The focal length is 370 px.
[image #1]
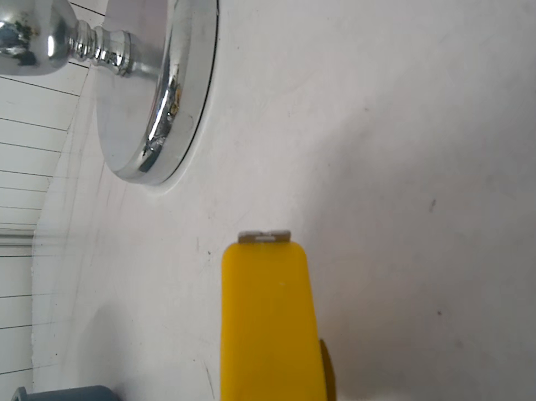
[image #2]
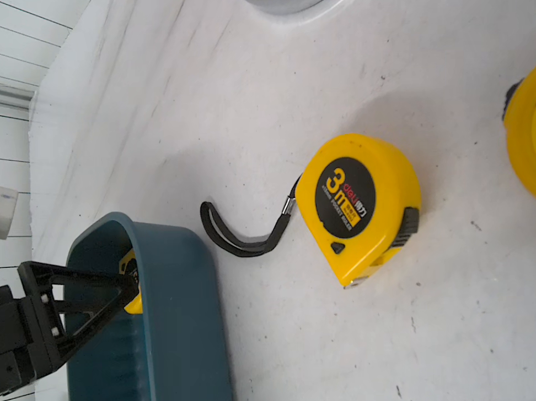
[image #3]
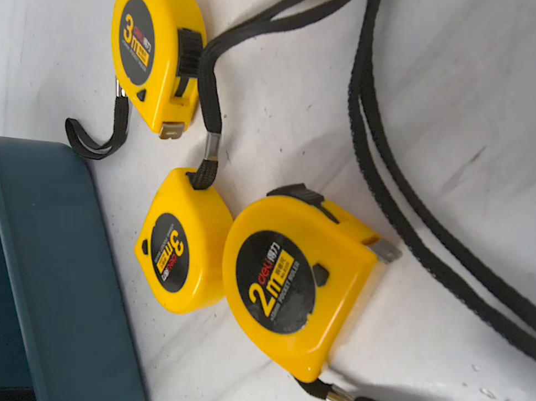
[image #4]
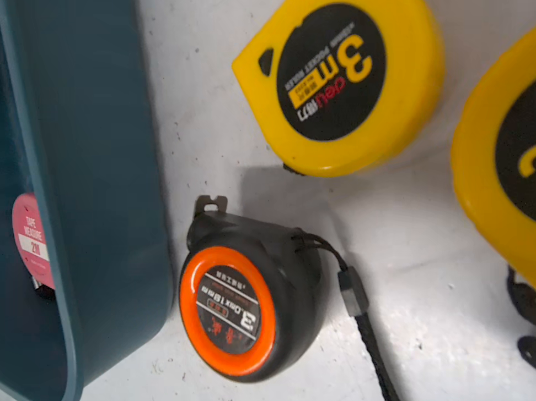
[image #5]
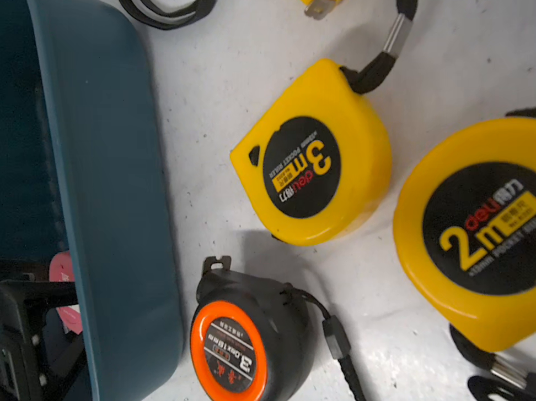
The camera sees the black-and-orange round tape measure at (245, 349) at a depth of 15.0 cm.
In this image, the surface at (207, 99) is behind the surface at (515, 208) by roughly 10.1 cm.
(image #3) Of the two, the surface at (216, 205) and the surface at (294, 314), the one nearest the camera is the surface at (294, 314).
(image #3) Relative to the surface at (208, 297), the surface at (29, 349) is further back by 3.8 cm.
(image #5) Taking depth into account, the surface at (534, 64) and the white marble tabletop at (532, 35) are 0.8 cm apart.
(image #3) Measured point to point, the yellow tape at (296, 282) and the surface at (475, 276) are 5.5 cm apart.
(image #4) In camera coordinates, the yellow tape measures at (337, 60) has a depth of 10.6 cm.
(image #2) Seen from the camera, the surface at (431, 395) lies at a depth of 16.0 cm.
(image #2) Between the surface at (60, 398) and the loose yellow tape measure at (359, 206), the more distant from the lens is the surface at (60, 398).
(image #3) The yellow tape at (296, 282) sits 12.4 cm from the camera.
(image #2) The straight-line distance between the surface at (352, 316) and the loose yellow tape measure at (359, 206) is 6.3 cm.
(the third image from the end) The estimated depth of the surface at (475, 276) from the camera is 10.7 cm.
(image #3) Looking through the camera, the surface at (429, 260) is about 10.8 cm away.
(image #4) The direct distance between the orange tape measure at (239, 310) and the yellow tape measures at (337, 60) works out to 8.2 cm.
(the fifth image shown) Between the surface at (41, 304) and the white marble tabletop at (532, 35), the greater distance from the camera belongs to the surface at (41, 304).
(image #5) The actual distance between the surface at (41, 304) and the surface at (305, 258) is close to 11.9 cm.
